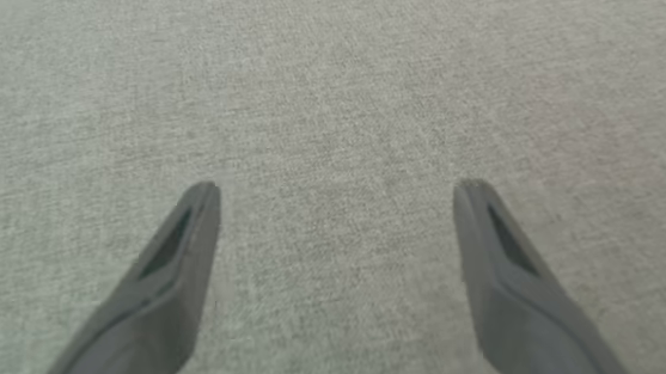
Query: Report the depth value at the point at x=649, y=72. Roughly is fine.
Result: 18 cm
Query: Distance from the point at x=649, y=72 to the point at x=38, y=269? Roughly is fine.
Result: 18 cm
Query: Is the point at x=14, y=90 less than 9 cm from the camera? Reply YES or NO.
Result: NO
